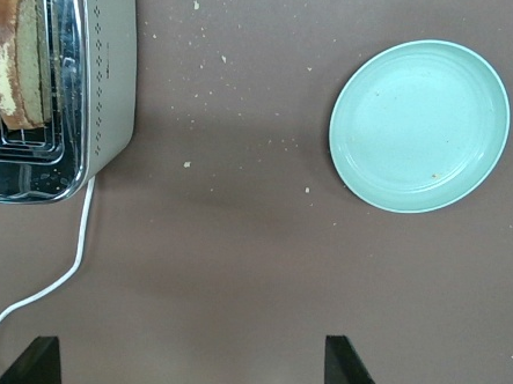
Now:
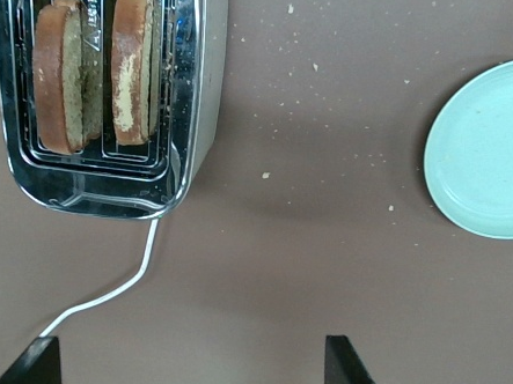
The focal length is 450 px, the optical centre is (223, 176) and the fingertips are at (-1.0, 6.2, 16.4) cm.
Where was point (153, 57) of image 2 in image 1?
[40, 48]
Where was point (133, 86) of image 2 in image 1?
[10, 72]
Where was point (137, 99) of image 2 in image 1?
[16, 84]
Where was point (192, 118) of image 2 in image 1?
[83, 104]
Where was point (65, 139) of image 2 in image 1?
out of view
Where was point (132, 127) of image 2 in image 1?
[16, 111]
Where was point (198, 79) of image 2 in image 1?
[85, 67]
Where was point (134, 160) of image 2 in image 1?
[33, 146]
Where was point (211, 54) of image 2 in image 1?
[106, 47]
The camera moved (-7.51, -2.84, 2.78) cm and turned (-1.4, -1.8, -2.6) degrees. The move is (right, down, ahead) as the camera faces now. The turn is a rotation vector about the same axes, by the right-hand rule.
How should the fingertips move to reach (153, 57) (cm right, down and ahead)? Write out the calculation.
Same point in image 1: (40, 48)
Lens distortion: small
Corrected for the turn = (40, 48) rotated by (1.4, 1.8, 2.6) degrees = (61, 30)
Shift in x = 61 - 153 = -92 px
Pixels from centre = 61 - 223 = -162 px
Depth = (focal length × move right - pixels from centre × move ahead) / shift = (450 × (-7.51) - (-162) × 2.78) / (-92) = (-3379.5 - (-450.36)) / (-92) = -2929.14 / (-92) = 31.8 cm
Right of the camera = (x - centre x) × depth / focal length = (153 - 223) × 31.8 / 450 = -4.9 cm
Down from the camera = (y - centre y) × depth / focal length = (57 - 176) × 31.8 / 450 = -8.4 cm
Offset = (right, down, depth) - fingertips = (-4.9, -8.4, 31.8) - (-1.0, 6.2, 16.4) = (-3.9, -14.6, 15.4) cm
Between the fingers? no
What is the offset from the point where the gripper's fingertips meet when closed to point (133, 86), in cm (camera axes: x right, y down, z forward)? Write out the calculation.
Same point in image 1: (10, 72)
Lens distortion: small
Corrected for the turn = (10, 72) rotated by (1.4, 1.8, 2.6) degrees = (31, 53)
Shift in x = 31 - 133 = -102 px
Pixels from centre = 31 - 223 = -192 px
Depth = (focal length × move right - pixels from centre × move ahead) / shift = (450 × (-7.51) - (-192) × 2.78) / (-102) = (-3379.5 - (-533.76)) / (-102) = -2845.74 / (-102) = 27.9 cm
Right of the camera = (x - centre x) × depth / focal length = (133 - 223) × 27.9 / 450 = -5.6 cm
Down from the camera = (y - centre y) × depth / focal length = (86 - 176) × 27.9 / 450 = -5.6 cm
Offset = (right, down, depth) - fingertips = (-5.6, -5.6, 27.9) - (-1.0, 6.2, 16.4) = (-4.6, -11.8, 11.5) cm
Between the fingers? no
